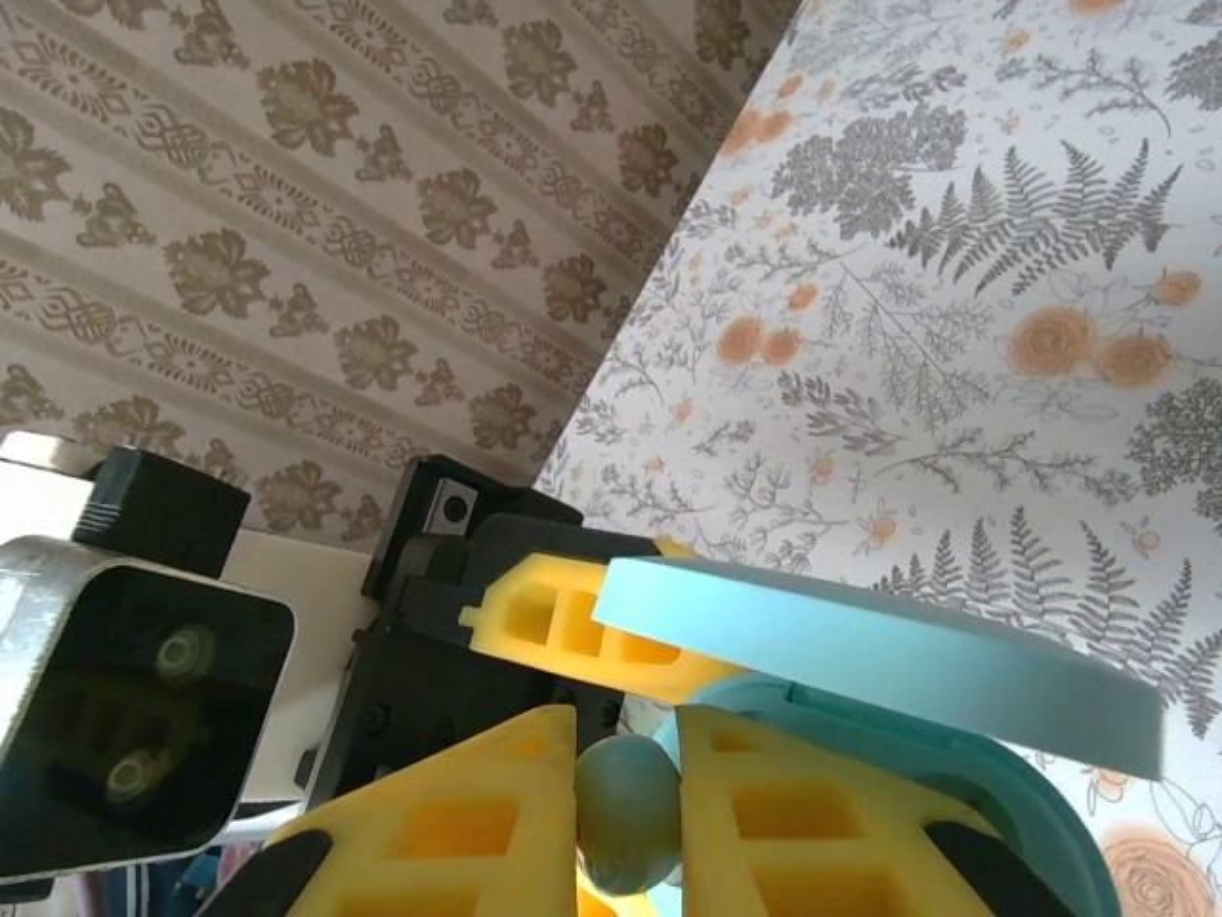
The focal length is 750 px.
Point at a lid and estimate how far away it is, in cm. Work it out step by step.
Pixel: (902, 654)
Edges: (608, 576), (1161, 724)
Span in the image = sqrt((1161 - 608)^2 + (724 - 576)^2) = 572 px
Physical span ≈ 5.3 cm
Depth = focal length * physical span / span in the image = 750 * 5.3 / 572 = 6.9 cm
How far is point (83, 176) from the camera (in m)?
0.493
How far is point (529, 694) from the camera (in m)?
0.171
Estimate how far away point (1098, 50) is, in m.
0.432
